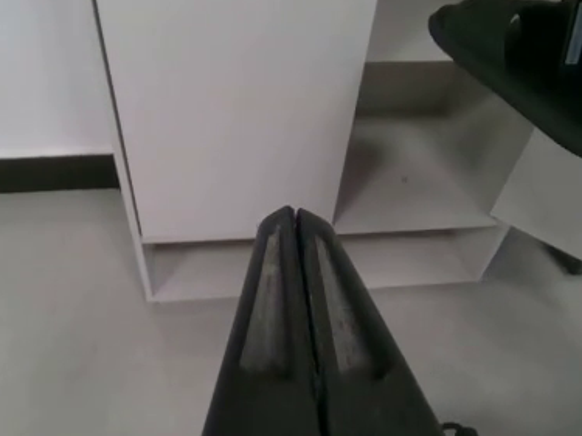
Check which of pixel column 17, row 407 and pixel column 419, row 154 is farther from the camera.
Answer:
pixel column 419, row 154
How distant is the black slippers @ column 565, row 87 from pixel column 36, row 101?
Answer:
65.1cm
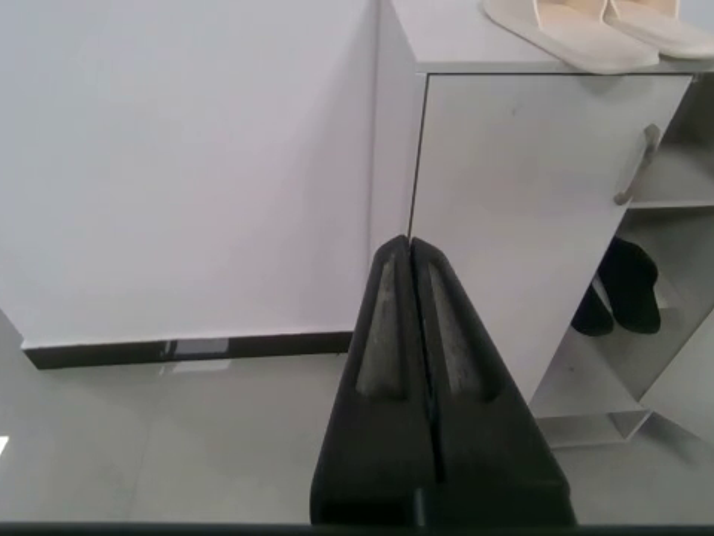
Check which of the black slippers @ column 619, row 291 and the shelf @ column 686, row 188 is farther from the camera.
Answer:
the black slippers
How distant is the shelf @ column 686, row 188 from the black slippers @ column 619, row 291?
Answer:
17.9cm
